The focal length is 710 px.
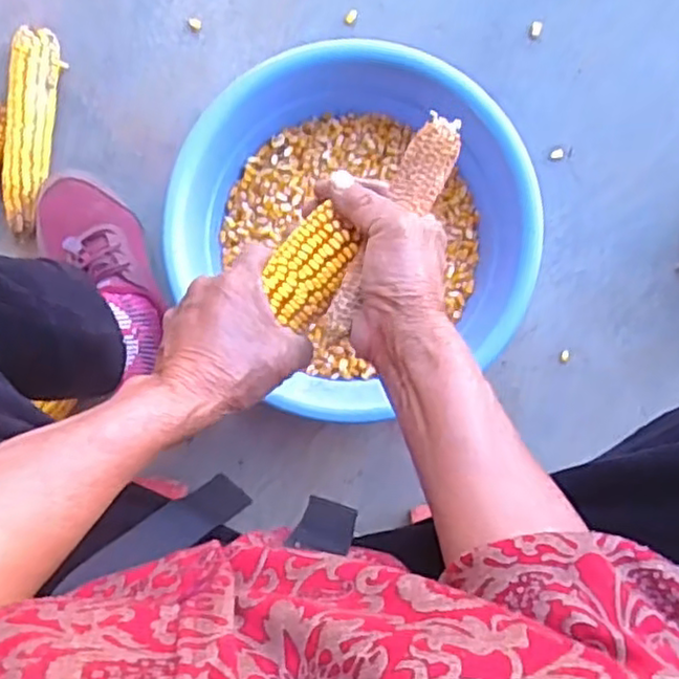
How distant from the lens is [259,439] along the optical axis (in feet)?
2.32

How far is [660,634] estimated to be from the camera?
0.29 metres

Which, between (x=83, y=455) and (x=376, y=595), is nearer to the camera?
(x=376, y=595)

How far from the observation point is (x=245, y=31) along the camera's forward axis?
27.37 inches

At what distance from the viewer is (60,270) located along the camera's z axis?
55.2 centimetres

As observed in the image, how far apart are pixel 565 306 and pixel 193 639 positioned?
561 millimetres

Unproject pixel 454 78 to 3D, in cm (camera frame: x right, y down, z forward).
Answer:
(9.3, -21.2, 57.5)

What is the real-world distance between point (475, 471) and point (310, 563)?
0.11 metres

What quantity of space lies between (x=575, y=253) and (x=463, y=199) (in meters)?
0.13

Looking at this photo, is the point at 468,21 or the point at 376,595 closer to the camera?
the point at 376,595

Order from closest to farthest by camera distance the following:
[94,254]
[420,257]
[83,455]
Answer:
[83,455], [420,257], [94,254]

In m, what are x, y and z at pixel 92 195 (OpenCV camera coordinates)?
(-0.228, -0.133, 0.657)

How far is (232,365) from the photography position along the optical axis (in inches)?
16.24

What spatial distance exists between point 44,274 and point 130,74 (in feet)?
0.87

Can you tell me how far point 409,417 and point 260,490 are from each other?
0.36 m

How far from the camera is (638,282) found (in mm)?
698

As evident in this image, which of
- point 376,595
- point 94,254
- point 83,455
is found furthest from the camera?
point 94,254

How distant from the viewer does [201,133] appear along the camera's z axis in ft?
1.93

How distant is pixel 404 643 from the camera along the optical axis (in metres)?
0.22

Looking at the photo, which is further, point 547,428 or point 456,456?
point 547,428

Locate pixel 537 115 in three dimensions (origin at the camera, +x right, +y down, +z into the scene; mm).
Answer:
(193, -218, 694)

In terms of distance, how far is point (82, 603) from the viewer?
0.806 feet

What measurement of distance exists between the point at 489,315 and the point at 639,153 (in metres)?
0.24
